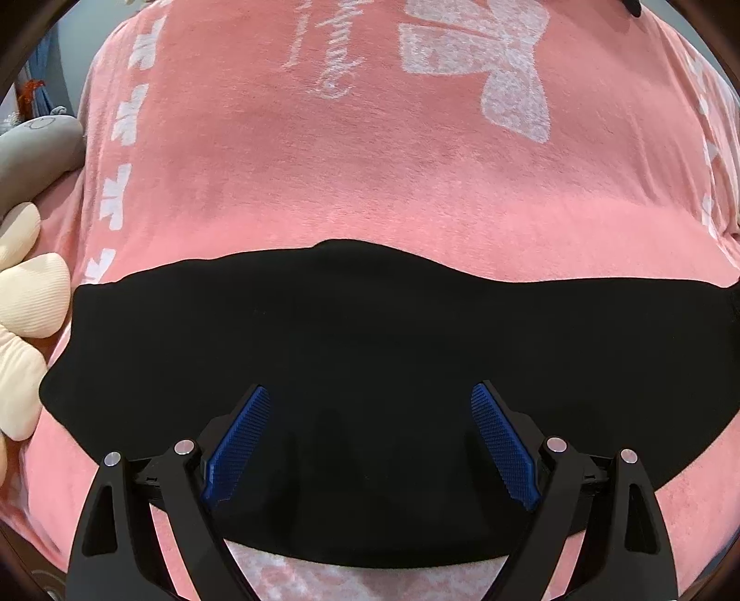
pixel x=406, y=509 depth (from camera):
4.7 inches.
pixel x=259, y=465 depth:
5.4 inches.
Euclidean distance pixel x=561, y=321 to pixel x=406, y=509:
6.6 inches.
